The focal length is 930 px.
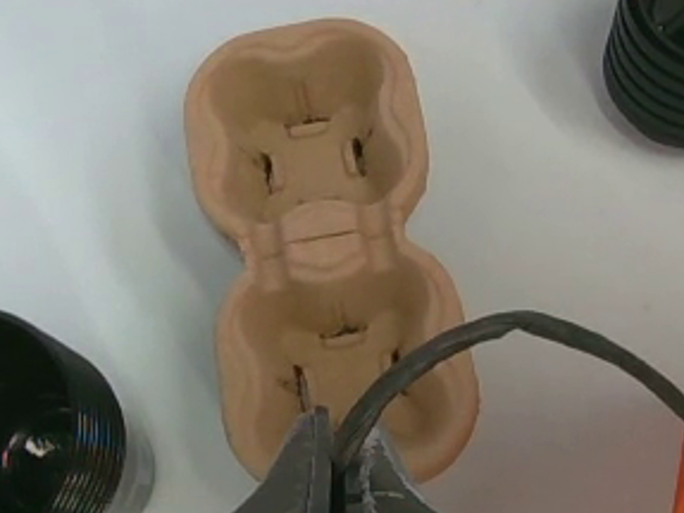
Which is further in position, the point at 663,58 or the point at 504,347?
the point at 504,347

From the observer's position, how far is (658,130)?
0.449 metres

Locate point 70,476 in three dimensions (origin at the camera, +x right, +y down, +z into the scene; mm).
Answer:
(-92, 74, 312)

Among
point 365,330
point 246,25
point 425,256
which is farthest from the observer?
point 246,25

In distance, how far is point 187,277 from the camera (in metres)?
0.468

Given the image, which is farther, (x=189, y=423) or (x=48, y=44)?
(x=48, y=44)

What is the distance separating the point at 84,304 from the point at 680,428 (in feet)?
0.964

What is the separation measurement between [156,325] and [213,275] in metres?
0.038

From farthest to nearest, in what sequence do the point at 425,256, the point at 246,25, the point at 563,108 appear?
the point at 246,25 → the point at 563,108 → the point at 425,256

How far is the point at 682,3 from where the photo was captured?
1.396 feet

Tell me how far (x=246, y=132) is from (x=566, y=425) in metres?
0.205

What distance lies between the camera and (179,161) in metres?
0.491

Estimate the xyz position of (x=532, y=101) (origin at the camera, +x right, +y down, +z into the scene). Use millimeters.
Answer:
(98, -79, 483)

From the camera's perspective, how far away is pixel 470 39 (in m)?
0.499

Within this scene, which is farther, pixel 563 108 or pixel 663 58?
pixel 563 108

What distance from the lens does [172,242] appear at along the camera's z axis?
475 mm

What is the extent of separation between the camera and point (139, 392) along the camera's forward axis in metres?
0.450

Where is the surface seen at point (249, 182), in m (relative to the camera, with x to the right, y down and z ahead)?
(-0.043, -0.034, 0.435)

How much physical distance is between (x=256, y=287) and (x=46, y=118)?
0.186 meters

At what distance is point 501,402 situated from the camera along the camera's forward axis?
17.02 inches

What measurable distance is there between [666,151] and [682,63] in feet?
0.237

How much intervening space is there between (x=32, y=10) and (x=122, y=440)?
286mm

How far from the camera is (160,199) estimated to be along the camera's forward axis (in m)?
0.484
